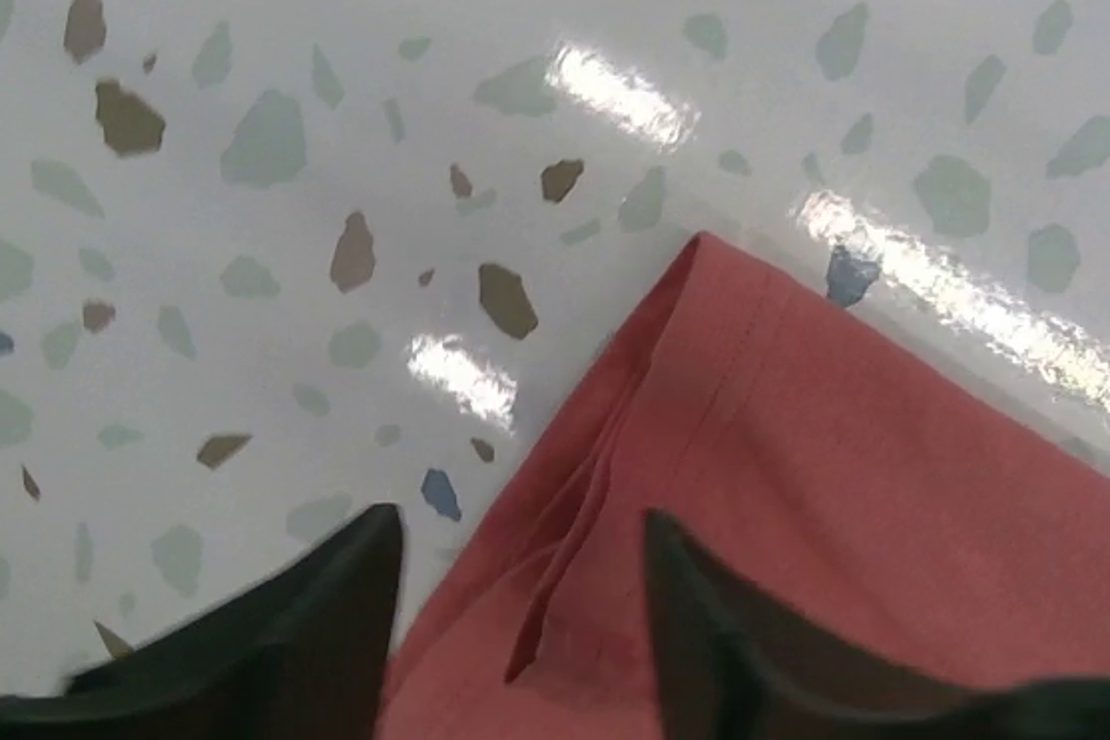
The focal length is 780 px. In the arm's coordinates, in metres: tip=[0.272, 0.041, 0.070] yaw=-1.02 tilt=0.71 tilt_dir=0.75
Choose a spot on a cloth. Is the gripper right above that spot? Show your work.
Cloth: pixel (929, 529)
Spot straight below the gripper: (564, 458)
Offset right in the image ≈ 0.092 m
Offset up in the image ≈ -0.017 m
Image right, in the arm's axes = (cos(yaw), sin(yaw)) = (cos(-1.02), sin(-1.02)) = (0.523, -0.852)
Image up, in the arm's axes = (-sin(yaw), cos(yaw)) = (0.852, 0.523)
Move = offset right × image right + offset up × image up = 0.092 × (0.523, -0.852) + (-0.017) × (0.852, 0.523) = (0.034, -0.087) m
New position = tip + move = (0.272, 0.041) + (0.034, -0.087) = (0.306, -0.046) m
Length of the move = √(0.034² + (-0.087)²) = 0.093 m
Lined up (within 0.02 m)? 0.093 ≥ 0.02, so no
